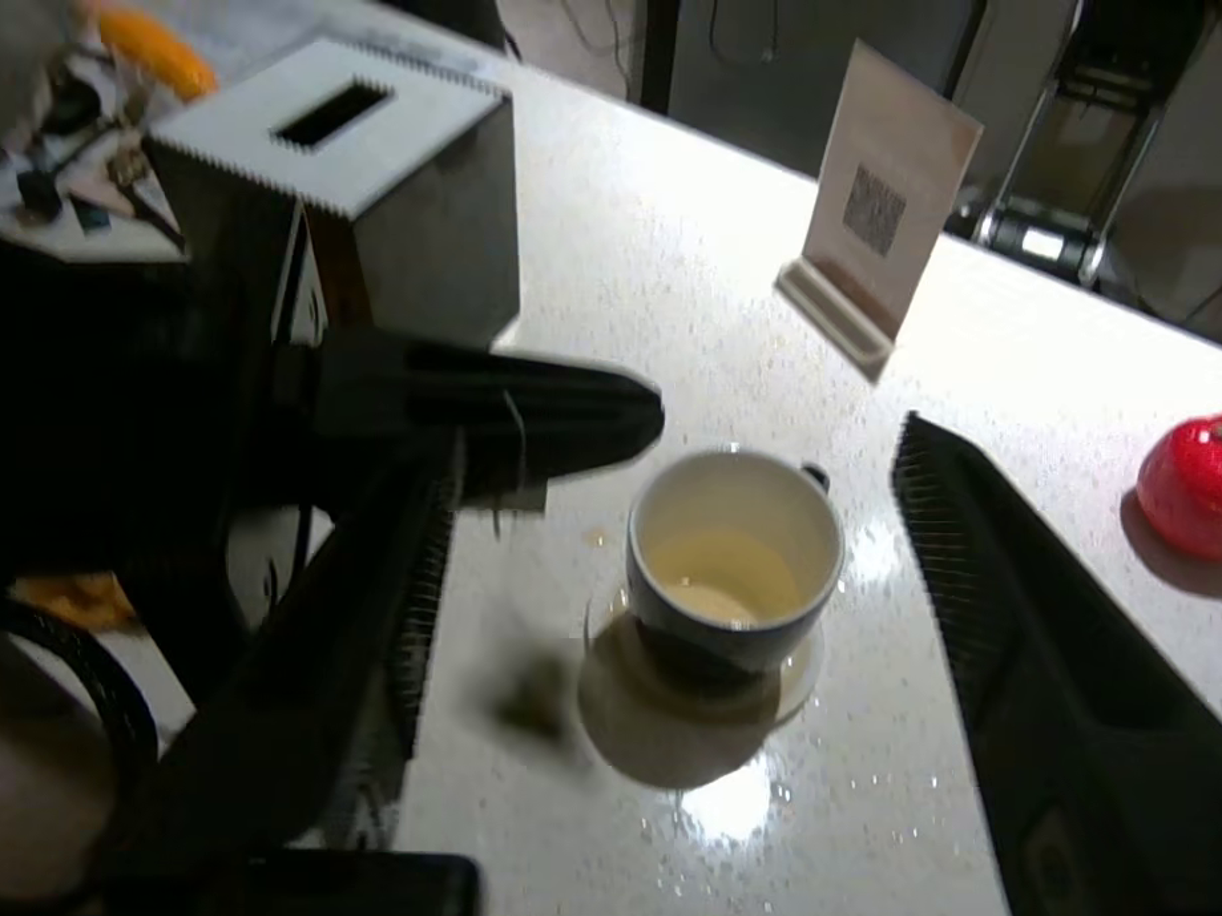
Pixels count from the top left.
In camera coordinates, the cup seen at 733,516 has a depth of 40 centimetres.
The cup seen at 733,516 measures 9 centimetres across.
